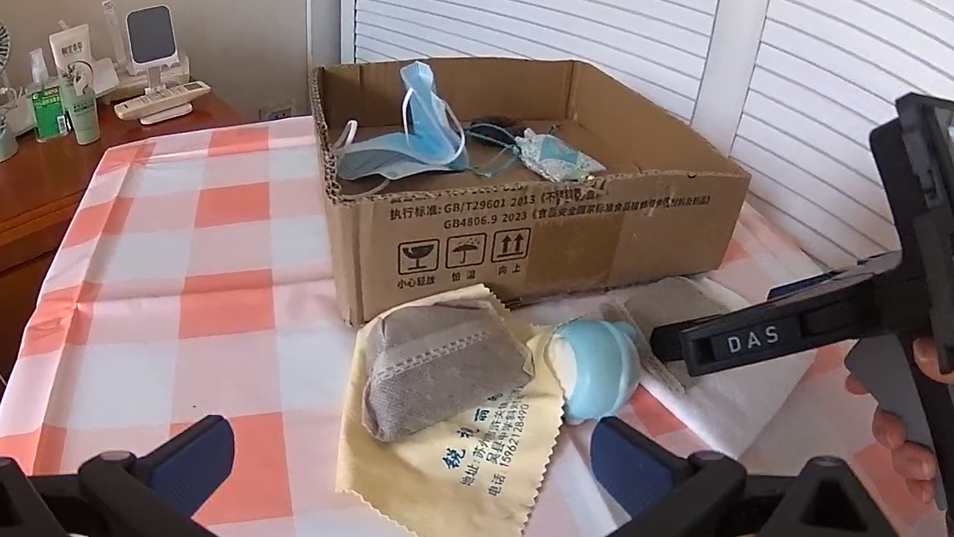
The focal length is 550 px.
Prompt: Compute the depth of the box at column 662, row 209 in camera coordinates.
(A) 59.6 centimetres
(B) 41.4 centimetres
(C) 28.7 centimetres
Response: (C)

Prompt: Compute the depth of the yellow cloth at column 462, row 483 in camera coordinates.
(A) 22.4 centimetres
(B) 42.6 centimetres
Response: (A)

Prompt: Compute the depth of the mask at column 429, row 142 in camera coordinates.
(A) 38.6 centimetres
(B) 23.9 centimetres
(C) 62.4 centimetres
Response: (A)

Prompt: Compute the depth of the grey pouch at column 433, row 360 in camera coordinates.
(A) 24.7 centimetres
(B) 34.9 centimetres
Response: (A)

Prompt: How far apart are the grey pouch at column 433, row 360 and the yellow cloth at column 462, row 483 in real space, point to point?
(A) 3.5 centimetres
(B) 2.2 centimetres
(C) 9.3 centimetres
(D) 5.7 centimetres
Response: (D)

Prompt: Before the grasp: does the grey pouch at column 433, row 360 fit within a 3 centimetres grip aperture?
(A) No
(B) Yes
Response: (A)

